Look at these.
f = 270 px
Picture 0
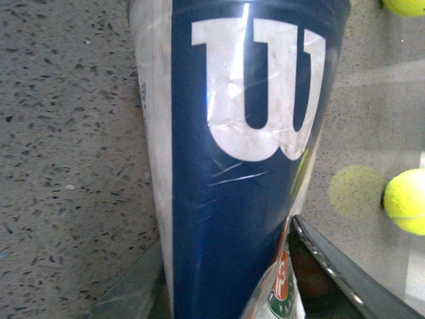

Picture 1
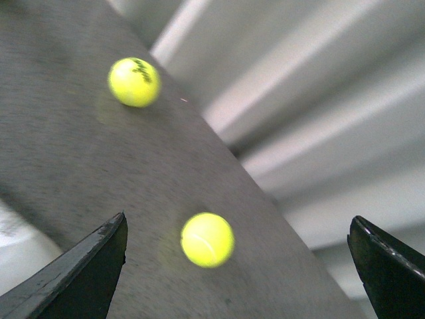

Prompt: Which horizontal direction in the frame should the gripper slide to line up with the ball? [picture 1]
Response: Left

